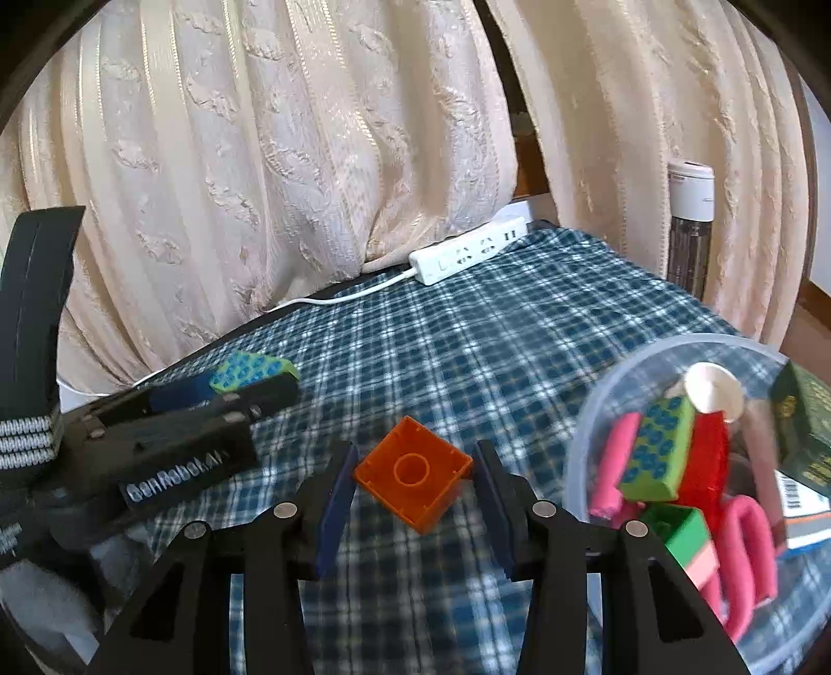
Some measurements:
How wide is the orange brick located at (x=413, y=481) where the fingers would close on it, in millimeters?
The orange brick located at (x=413, y=481): about 35 mm.
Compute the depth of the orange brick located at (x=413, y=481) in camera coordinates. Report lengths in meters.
Estimated at 0.112 m.
